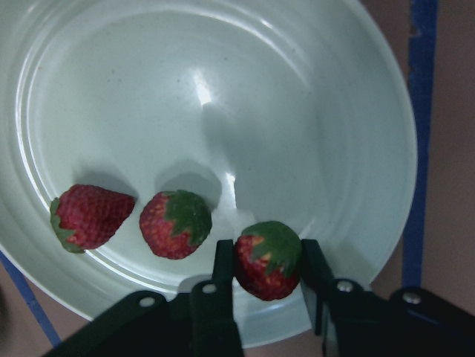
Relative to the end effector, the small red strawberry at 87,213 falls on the left.
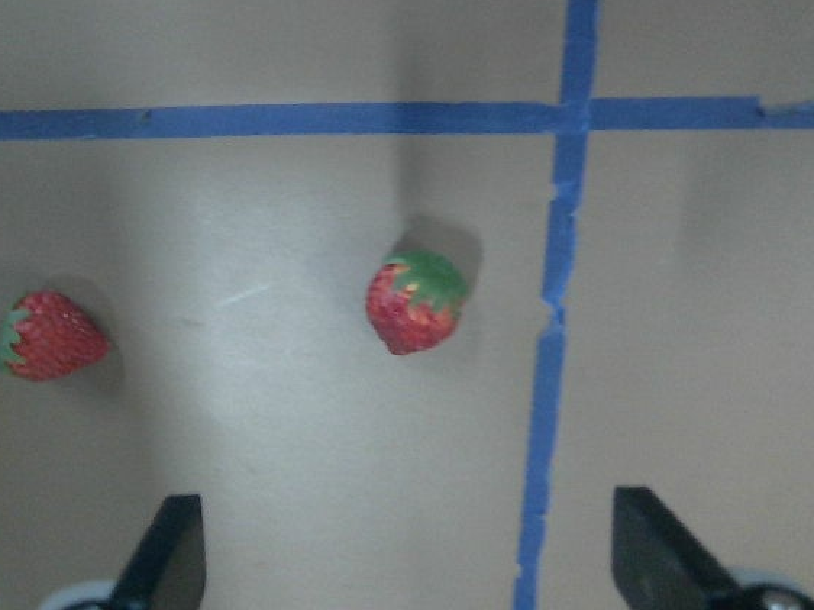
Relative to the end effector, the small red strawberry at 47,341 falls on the left.
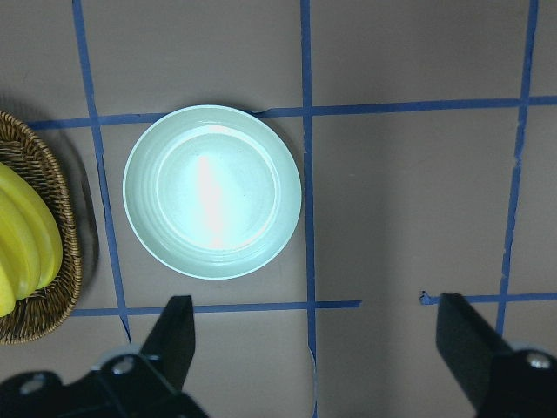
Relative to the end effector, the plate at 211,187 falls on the left.
